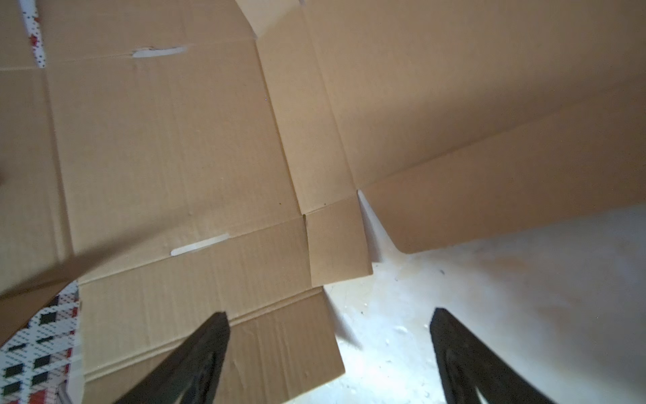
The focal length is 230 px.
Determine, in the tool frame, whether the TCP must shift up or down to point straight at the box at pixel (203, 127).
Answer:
It's up in the gripper's frame.
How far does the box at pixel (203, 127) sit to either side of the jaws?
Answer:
I'd say 9.4 cm left.
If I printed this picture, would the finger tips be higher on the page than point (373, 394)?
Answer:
Yes.
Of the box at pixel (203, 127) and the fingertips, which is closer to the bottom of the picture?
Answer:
The fingertips are nearer the bottom of the picture than the box at pixel (203, 127).
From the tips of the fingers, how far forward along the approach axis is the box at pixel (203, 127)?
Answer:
Roughly 11.8 cm ahead of the tips.
